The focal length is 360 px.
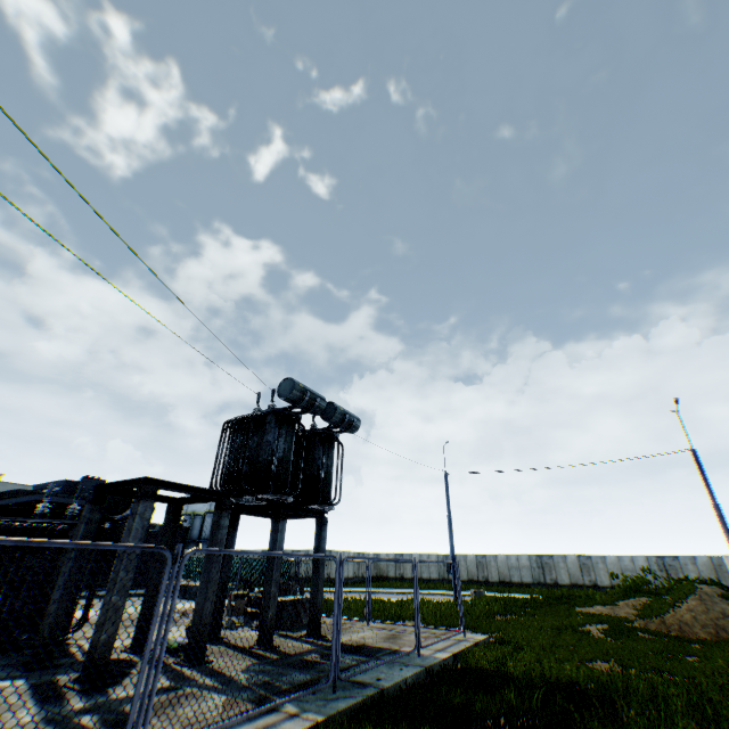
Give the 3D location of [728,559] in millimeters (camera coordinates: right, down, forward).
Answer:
(31685, 17008, 31734)

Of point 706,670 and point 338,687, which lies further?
point 706,670

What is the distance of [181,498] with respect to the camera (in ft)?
35.6

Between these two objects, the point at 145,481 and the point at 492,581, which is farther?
the point at 492,581

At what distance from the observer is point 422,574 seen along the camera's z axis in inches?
1832

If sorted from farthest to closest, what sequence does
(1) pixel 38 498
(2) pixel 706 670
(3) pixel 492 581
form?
(3) pixel 492 581, (1) pixel 38 498, (2) pixel 706 670

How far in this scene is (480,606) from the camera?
1576cm

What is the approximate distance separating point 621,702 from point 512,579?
41227 mm

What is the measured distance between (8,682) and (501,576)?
45.7 meters

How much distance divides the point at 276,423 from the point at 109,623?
21.0ft

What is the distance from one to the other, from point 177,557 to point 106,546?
913 millimetres

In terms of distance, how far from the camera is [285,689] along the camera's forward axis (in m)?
6.62

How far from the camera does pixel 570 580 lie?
3866cm

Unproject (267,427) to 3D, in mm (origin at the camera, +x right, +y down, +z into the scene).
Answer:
(-3294, 2138, 12328)

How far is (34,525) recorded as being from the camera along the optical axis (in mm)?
9773

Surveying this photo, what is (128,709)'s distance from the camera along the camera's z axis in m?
5.61

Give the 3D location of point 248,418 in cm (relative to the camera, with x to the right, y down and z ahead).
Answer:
(-387, 181, 1220)

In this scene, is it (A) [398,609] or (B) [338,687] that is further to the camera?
(A) [398,609]

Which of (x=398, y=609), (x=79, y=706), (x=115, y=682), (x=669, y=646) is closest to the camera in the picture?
(x=79, y=706)

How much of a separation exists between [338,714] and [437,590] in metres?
32.9

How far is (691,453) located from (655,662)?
1401 centimetres

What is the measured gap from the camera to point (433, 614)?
14703 mm

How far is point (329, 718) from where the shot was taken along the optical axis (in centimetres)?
556
